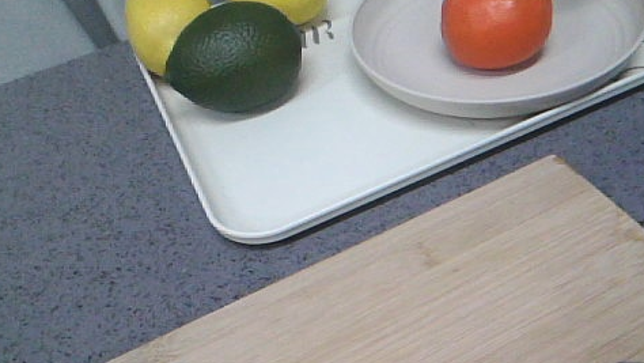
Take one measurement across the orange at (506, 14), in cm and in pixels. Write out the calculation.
Actual span ≈ 6.8 cm
Edge pixels: (442, 14), (552, 14)
Span in pixels = 552 - 442 = 110 px
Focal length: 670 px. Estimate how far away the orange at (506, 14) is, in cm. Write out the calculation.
Depth = focal length · actual span / span in pixels = 670 · 6.8 / 110 = 41.4 cm
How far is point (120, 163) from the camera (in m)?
0.424
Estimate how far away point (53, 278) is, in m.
0.365
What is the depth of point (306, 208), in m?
0.376
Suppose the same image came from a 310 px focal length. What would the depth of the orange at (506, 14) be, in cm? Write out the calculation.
Depth = focal length · actual span / span in pixels = 310 · 6.8 / 110 = 19.2 cm
